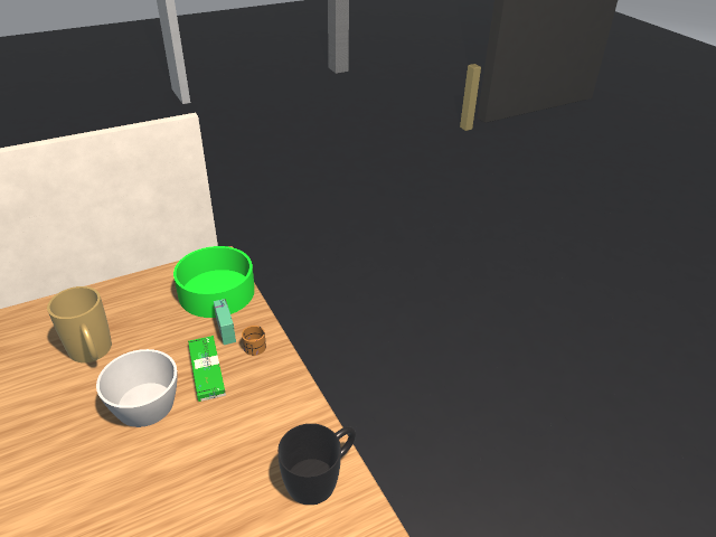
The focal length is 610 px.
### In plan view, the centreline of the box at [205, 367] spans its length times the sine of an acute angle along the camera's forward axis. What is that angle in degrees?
71

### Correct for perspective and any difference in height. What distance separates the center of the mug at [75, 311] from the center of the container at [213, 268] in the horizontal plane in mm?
236

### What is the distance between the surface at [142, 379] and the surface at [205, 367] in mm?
96

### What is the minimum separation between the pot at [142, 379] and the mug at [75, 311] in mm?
47

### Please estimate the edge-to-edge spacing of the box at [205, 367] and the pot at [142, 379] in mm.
30

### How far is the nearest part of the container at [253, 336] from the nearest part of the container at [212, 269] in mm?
77

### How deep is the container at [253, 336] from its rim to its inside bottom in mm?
29

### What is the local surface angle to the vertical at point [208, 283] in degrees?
90

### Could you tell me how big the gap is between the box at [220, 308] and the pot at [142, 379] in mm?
105

